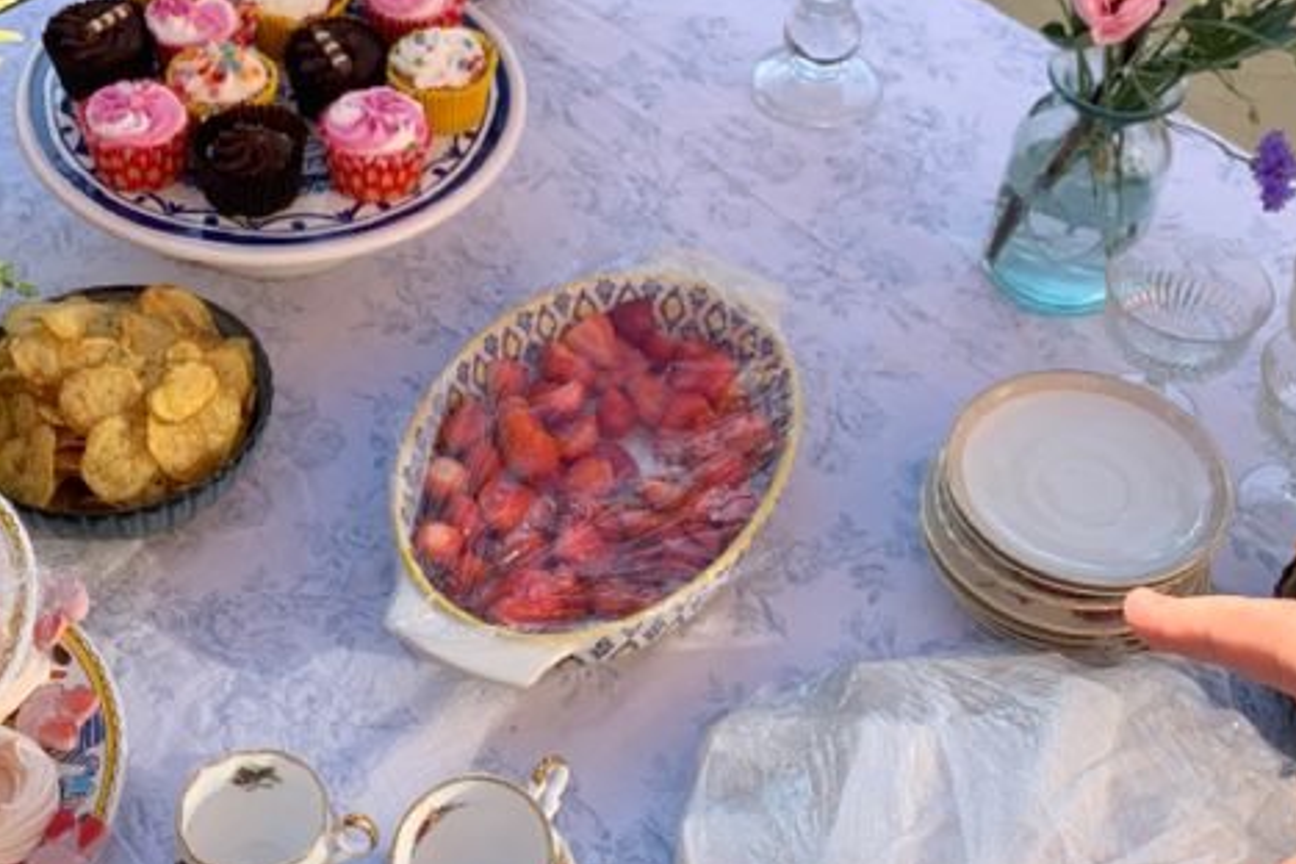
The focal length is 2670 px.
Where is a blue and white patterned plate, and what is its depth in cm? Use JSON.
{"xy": [317, 200], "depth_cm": 150.6}
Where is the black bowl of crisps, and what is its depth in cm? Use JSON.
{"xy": [114, 408], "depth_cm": 139.5}
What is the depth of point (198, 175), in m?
1.506
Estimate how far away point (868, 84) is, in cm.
170.2
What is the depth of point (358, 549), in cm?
144.1
